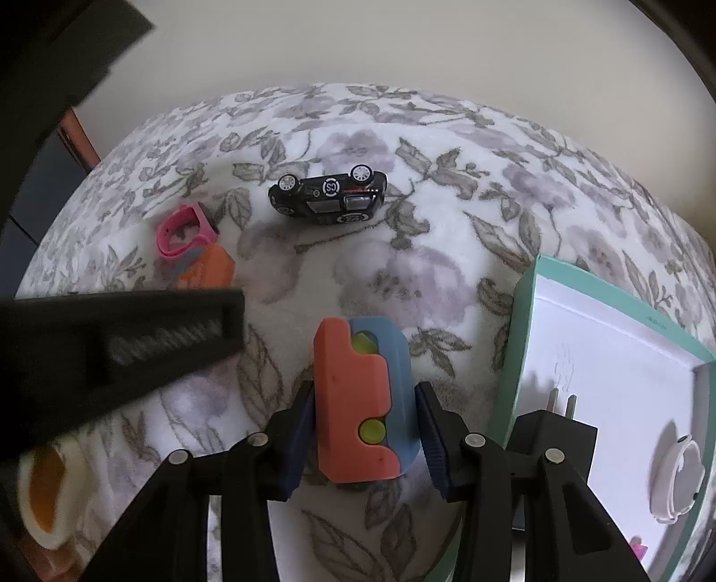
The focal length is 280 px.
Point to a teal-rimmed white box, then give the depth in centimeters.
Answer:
(528, 331), 10.1 centimeters

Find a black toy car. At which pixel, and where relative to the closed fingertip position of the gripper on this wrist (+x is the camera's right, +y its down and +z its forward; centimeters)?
[329,195], offset (-2.0, -10.6, 1.9)

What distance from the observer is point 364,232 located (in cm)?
16.6

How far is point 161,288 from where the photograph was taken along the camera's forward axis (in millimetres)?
163

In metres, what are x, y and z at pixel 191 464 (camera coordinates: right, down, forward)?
(-0.052, 0.045, 0.063)

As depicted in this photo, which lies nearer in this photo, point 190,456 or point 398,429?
point 190,456

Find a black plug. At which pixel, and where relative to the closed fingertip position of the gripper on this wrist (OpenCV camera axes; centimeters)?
(560, 430), offset (8.0, 1.1, -4.4)

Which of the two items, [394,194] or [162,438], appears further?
[394,194]

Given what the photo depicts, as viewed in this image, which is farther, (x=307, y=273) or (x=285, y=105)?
(x=285, y=105)

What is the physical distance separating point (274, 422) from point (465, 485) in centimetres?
6.5

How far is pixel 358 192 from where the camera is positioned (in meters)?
0.147

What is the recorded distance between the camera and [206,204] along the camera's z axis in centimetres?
18.5

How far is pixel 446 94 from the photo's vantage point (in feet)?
0.841

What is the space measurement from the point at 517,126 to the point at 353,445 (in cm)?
34.2

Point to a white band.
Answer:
(676, 475)

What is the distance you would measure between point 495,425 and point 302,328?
10.6 cm

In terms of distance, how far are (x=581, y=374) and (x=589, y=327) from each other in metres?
0.031

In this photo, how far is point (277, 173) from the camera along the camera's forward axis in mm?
198

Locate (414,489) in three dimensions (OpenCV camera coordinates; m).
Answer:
(0.024, 0.080, 0.107)

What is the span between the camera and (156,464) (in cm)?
11.3

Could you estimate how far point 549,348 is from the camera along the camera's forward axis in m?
0.125
